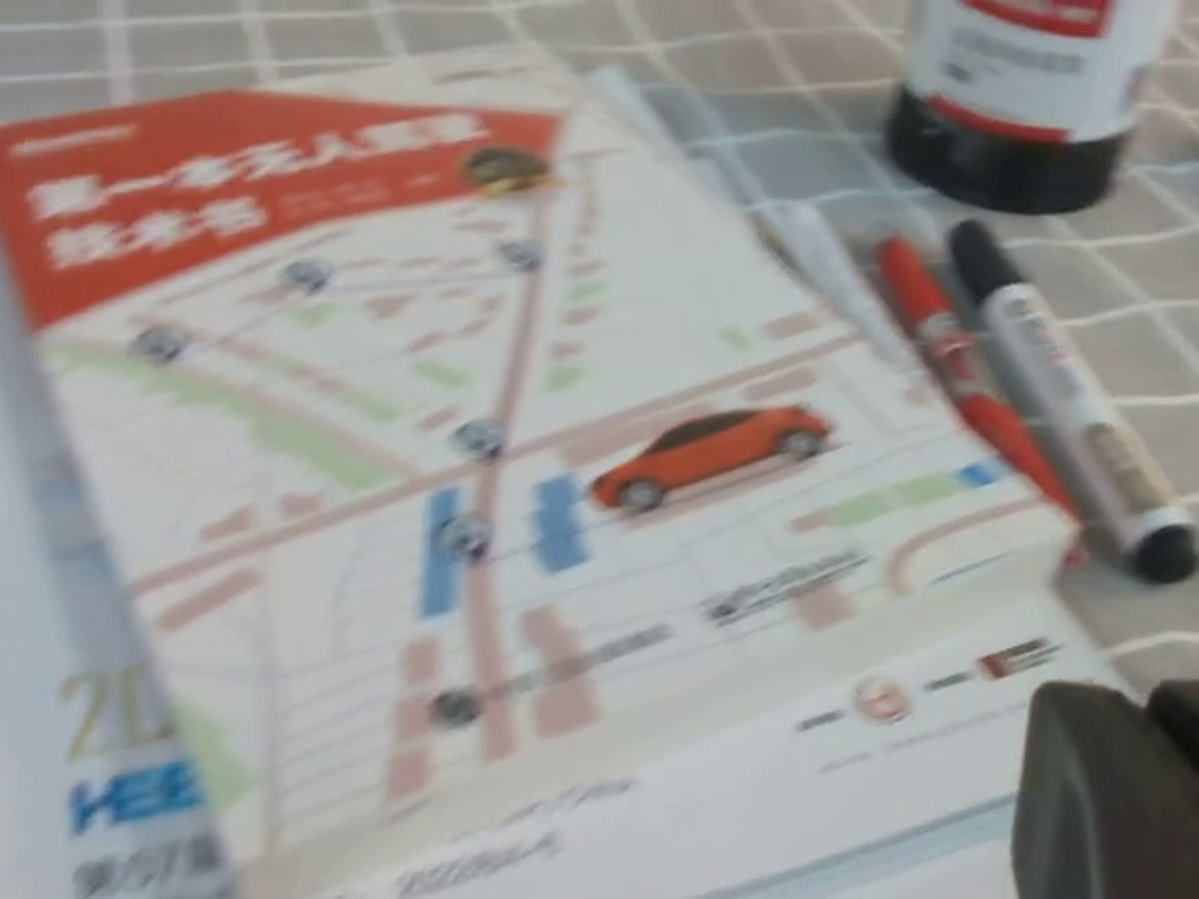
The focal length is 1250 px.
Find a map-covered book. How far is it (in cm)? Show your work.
Pixel: (493, 475)
Opposite edges: (97, 521), (929, 387)
Size in pixels = √((929 - 97)² + (521 - 387)²) = 843 px
True size ≈ 19.0 cm
Distance = focal length · true size / size in pixels = 1250 · 19.0 / 843 = 28.2 cm
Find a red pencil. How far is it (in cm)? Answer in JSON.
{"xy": [945, 342], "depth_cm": 35.6}
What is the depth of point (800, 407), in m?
0.30
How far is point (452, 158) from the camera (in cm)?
35.5
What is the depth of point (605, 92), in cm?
40.4
